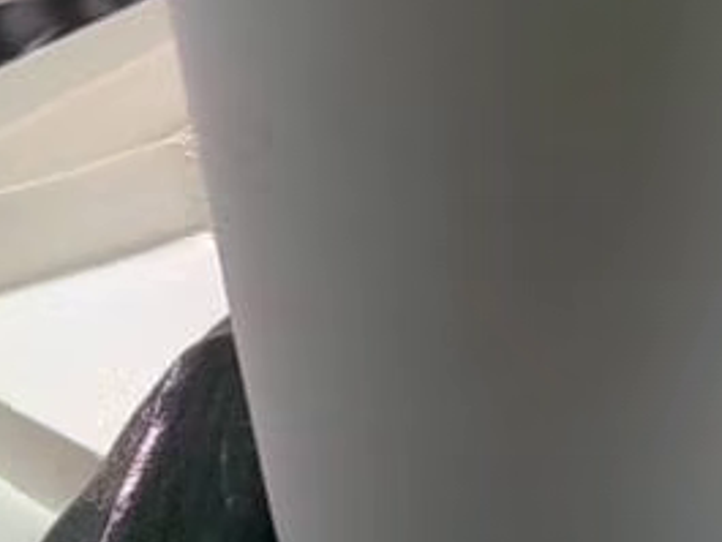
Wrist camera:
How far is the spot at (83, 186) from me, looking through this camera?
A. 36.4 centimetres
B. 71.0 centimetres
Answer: A
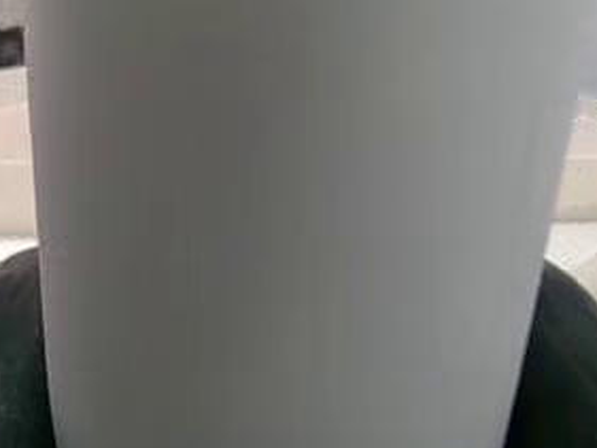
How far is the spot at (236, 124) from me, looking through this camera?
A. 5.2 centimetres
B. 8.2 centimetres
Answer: A
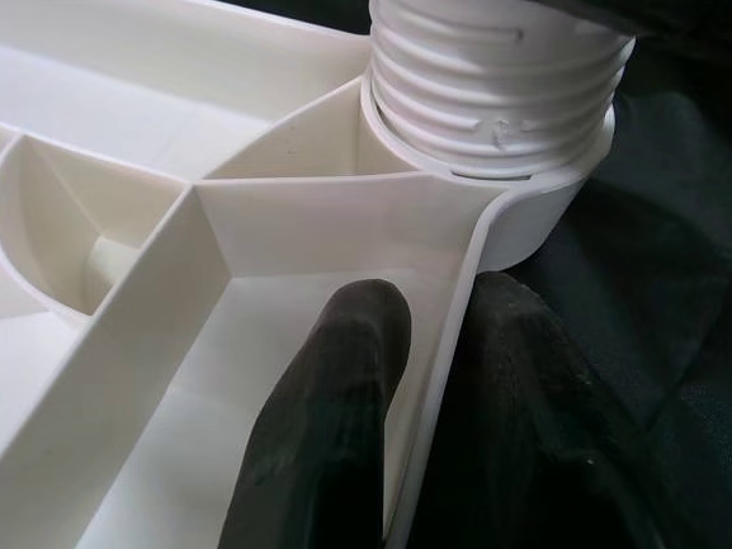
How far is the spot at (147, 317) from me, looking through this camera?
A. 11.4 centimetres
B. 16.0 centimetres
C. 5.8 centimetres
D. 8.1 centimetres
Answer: A
